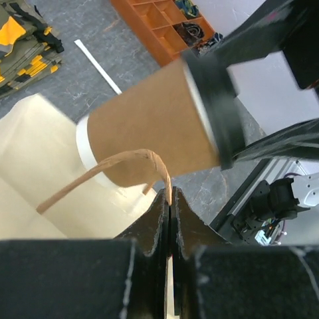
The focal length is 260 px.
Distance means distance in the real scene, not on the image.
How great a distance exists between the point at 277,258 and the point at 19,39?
1.966ft

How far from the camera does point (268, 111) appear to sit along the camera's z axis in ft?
2.755

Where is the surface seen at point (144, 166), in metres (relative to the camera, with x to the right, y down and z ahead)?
(-0.010, 0.005, 0.175)

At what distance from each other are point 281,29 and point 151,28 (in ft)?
1.903

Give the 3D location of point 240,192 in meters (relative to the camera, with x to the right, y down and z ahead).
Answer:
(0.214, 0.089, 0.678)

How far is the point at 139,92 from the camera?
16.8 cm

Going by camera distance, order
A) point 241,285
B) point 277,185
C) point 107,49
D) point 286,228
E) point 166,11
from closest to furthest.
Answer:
point 241,285 < point 277,185 < point 107,49 < point 286,228 < point 166,11

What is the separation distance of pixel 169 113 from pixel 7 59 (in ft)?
1.490

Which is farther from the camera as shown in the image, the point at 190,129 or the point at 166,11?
the point at 166,11

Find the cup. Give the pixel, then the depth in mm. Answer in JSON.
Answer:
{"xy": [153, 122], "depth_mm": 158}

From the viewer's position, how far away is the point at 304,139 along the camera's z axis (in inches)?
6.03

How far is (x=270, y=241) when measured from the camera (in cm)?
66.2

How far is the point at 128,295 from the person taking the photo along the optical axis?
0.111ft

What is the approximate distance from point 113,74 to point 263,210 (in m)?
0.489

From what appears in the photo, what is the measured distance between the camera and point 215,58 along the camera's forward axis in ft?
0.524

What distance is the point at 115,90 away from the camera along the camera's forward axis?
2.008ft

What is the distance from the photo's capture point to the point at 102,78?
2.001ft

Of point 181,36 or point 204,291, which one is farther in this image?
point 181,36
